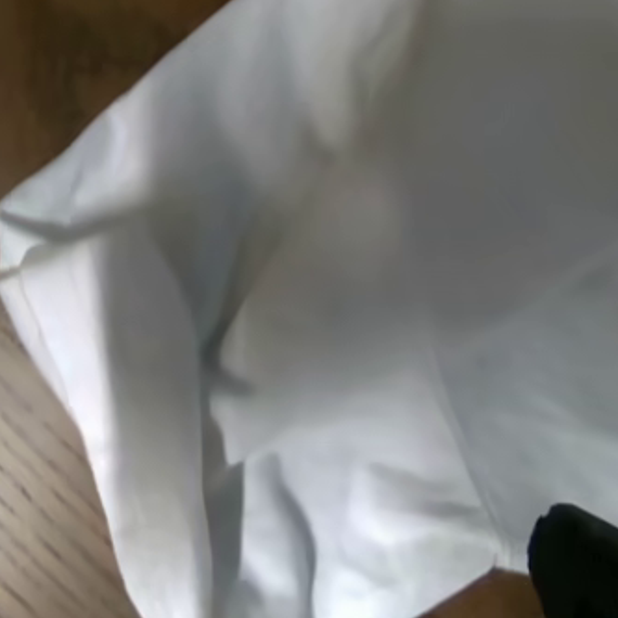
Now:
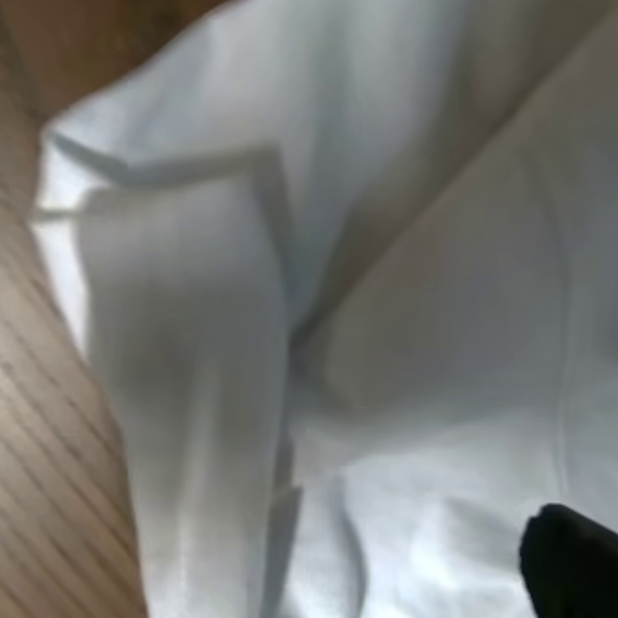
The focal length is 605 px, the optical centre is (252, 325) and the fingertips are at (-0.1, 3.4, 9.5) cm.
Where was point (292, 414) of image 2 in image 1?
[213, 407]
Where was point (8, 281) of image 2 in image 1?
out of view
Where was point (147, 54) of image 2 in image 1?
[66, 144]
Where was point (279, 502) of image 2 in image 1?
[218, 483]
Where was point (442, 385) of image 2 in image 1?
[337, 365]
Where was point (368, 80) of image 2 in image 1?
[236, 136]
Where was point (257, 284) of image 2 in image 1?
[163, 304]
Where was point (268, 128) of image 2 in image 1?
[161, 184]
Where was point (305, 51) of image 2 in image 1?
[179, 120]
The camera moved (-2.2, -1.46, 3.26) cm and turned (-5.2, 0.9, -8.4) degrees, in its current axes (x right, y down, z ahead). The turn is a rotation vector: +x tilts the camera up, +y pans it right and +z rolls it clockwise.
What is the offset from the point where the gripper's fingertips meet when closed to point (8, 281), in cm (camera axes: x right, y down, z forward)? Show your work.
Match in image 1: out of view, so can't triangulate
Depth by eye ≈ 12.6 cm
Right of the camera = (x - centre x) × depth / focal length = (8 - 252) × 12.6 / 605 = -5.1 cm
Down from the camera = (y - centre y) × depth / focal length = (281 - 325) × 12.6 / 605 = -0.9 cm
From the fingertips = (right, down, depth) - fingertips = (-5.1, -0.9, 12.6) - (-0.1, 3.4, 9.5) = (-5.0, -4.3, 3.1) cm
Is that point where the fingertips would close? no
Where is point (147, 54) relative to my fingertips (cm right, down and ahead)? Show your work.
Match in image 1: (66, 144)
Lens distortion: small
Without the rotation = (66, 144) rotated by (5.2, -0.9, 8.4) degrees = (83, 54)
Shift in x = 83 - 147 = -64 px
Pixels from centre = 83 - 252 = -169 px
Depth = (focal length × move right - pixels from centre × move ahead) / shift = (605 × (-2.2) - (-169) × 3.26) / (-64) = (-1331 - (-550.94)) / (-64) = -780.06 / (-64) = 12.2 cm
Right of the camera = (x - centre x) × depth / focal length = (147 - 252) × 12.2 / 605 = -2.1 cm
Down from the camera = (y - centre y) × depth / focal length = (54 - 325) × 12.2 / 605 = -5.5 cm
From the fingertips = (right, down, depth) - fingertips = (-2.1, -5.5, 12.2) - (-0.1, 3.4, 9.5) = (-2.0, -8.9, 2.7) cm
Is that point where the fingertips would close? no
